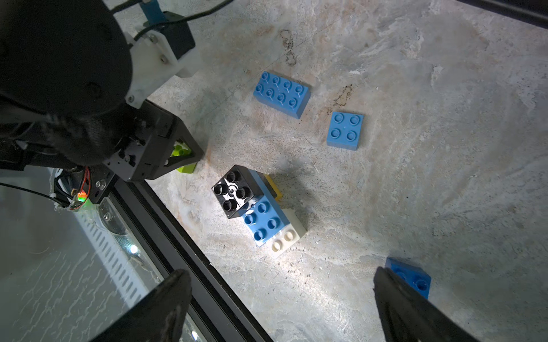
<question>How far is it, along the gripper's heading, from the fingertips to the black brick at (232,191)?</question>
<answer>8.1 cm</answer>
<question>How far would the fingers have to move in a straight line to touch the white brick at (288,236)?</question>
<answer>10.3 cm</answer>
<question>So is the black brick at (232,191) left of the fingers, or right of them?</question>
<answer>left</answer>
<question>Lining up with the square blue brick at (344,130) — what's the left/right and up/down move for the gripper?</question>
<answer>right by 6.6 cm, up by 3.2 cm</answer>
<question>How far is it, along the gripper's heading, from the fingertips to the long blue brick at (264,221)?</question>
<answer>7.3 cm</answer>
<question>What distance along the pointing axis separates the jaws from the square blue brick at (344,130)?</question>
<answer>13.3 cm</answer>
<question>lateral delta fingertips to the long blue brick at (264,221)</question>
<answer>left by 1.4 cm</answer>
